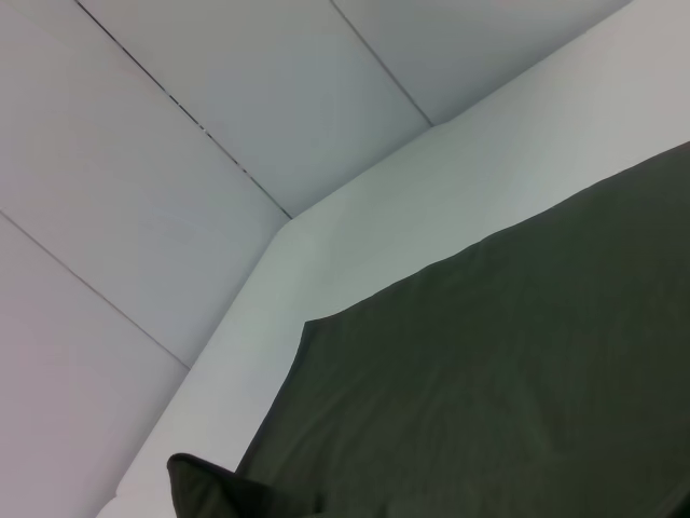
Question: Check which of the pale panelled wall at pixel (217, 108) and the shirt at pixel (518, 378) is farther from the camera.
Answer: pale panelled wall

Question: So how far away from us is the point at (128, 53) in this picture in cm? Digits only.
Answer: 111.3

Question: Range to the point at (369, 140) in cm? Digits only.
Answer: 108.4

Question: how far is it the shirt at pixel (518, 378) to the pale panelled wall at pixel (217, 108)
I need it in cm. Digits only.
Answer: 84.9

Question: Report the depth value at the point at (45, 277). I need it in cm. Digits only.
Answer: 94.9

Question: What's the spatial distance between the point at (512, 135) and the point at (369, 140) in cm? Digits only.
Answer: 35.4

